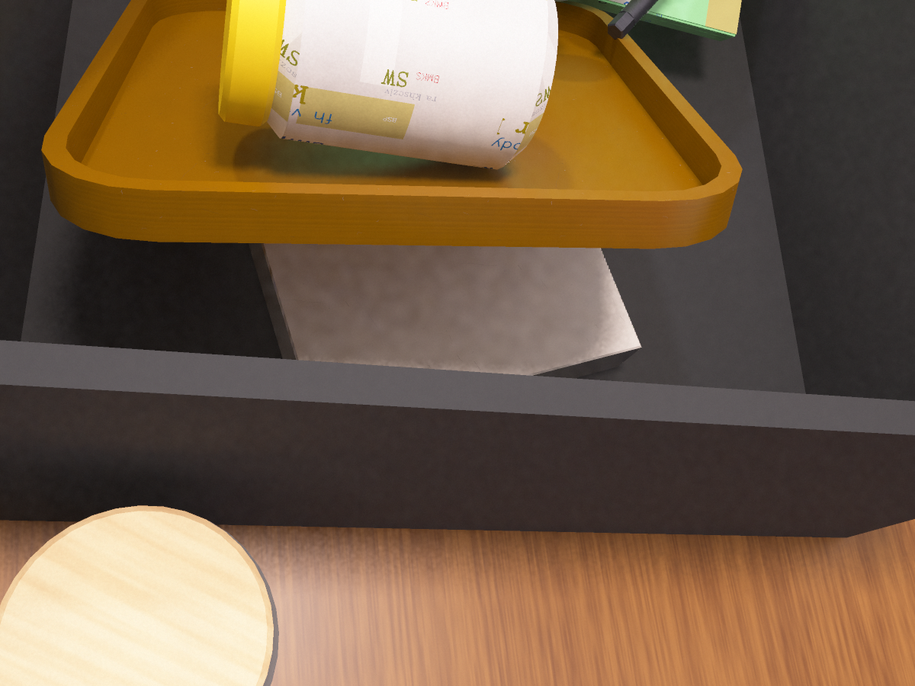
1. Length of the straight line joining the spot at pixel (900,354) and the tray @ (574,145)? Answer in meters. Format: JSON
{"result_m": 0.188}
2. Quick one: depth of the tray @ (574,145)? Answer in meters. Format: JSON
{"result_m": 0.358}
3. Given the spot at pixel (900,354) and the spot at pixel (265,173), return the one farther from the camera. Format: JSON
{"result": "spot at pixel (900,354)"}
